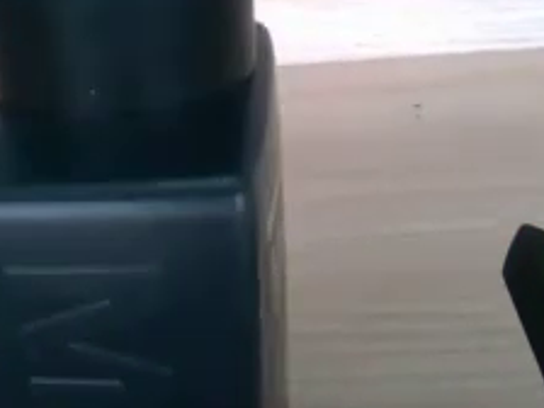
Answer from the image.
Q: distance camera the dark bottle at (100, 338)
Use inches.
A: 3.3
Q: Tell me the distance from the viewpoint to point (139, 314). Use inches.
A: 3.2
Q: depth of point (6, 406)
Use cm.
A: 8.7
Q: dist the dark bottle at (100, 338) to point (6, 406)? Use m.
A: 0.016
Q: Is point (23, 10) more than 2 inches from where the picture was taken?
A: yes
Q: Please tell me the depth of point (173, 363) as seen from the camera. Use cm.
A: 8.4
